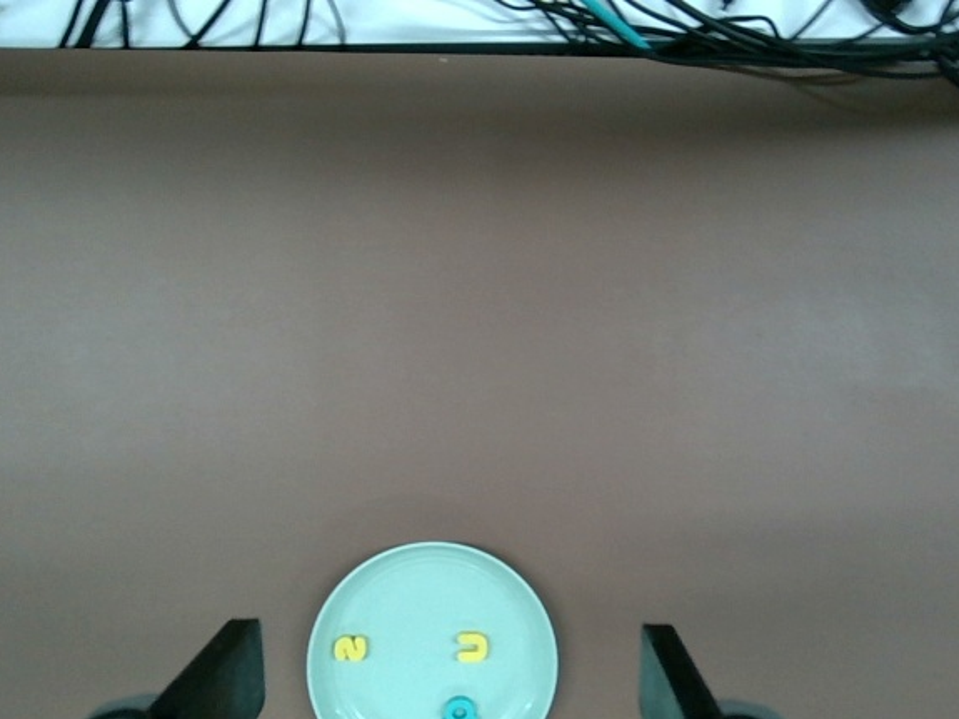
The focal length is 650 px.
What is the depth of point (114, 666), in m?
0.523
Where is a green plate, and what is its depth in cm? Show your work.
Location: (414, 584)
Edge pixels: (306, 667), (557, 667)
Size in pixels = 557 − 306 = 251 px
True size ≈ 20.0 cm
Distance = focal length × true size / size in pixels = 650 × 20.0 / 251 = 51.8 cm
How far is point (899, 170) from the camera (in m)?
0.566
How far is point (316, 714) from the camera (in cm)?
52.9
